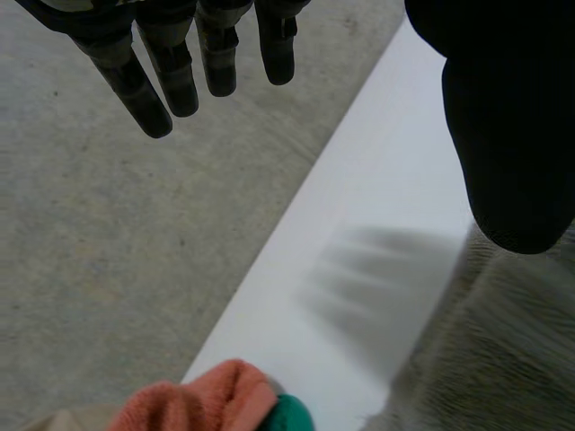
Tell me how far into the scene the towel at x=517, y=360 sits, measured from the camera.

Around 14.4 centimeters.

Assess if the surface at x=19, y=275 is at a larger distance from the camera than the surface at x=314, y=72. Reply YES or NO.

NO.

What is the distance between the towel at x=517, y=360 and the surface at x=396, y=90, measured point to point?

Around 36.6 centimeters.

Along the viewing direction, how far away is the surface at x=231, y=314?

Around 45.8 centimeters.

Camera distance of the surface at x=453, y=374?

Around 16.1 centimeters.

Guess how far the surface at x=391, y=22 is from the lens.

Around 57.6 centimeters.

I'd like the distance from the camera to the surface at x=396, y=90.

Around 43.6 centimeters.

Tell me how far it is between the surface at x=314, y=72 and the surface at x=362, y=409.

Around 46.6 centimeters.

